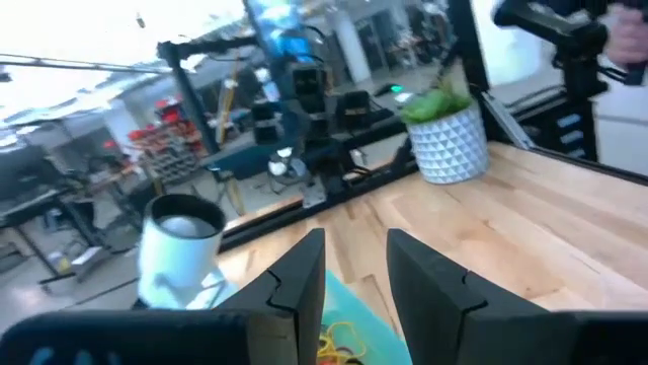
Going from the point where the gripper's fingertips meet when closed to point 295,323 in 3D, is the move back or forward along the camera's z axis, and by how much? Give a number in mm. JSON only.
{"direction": "back", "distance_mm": 55}

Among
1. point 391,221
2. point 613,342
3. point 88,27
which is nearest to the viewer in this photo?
point 613,342

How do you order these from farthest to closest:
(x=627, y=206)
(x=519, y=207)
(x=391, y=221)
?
(x=391, y=221), (x=519, y=207), (x=627, y=206)

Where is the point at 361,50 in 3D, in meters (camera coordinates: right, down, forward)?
(0.329, -1.267, 3.064)

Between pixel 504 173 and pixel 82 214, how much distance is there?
143.61 inches

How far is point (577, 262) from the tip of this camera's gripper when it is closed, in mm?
358

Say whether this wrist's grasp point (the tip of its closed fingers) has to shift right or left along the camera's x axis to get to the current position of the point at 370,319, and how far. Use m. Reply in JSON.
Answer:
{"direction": "right", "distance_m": 0.041}

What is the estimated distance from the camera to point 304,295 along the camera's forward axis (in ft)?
0.21

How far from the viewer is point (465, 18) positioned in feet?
2.07

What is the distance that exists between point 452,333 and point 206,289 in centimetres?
55.1

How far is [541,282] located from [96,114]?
3.95 meters

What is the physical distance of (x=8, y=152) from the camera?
2.88 m

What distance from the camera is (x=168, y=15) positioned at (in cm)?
265.0

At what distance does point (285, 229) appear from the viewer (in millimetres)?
717

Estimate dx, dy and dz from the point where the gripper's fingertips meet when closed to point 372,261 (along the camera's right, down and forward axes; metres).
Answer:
(0.058, 0.094, 0.385)

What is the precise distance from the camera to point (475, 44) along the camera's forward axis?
64.3 centimetres

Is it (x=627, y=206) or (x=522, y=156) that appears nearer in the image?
(x=627, y=206)

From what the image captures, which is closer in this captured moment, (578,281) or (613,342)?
(613,342)

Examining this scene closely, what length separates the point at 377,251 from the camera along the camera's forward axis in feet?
1.67

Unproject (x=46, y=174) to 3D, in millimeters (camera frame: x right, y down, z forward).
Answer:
(-2594, -99, 2995)

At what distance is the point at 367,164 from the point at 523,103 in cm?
37.4

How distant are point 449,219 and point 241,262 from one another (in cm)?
40.3

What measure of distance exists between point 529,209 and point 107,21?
12.129 feet

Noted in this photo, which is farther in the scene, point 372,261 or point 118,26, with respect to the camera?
point 118,26

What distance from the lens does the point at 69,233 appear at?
309.0 centimetres

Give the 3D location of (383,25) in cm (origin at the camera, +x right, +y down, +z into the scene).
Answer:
(52.0, -147.3, 301.3)

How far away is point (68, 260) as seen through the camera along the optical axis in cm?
313.5
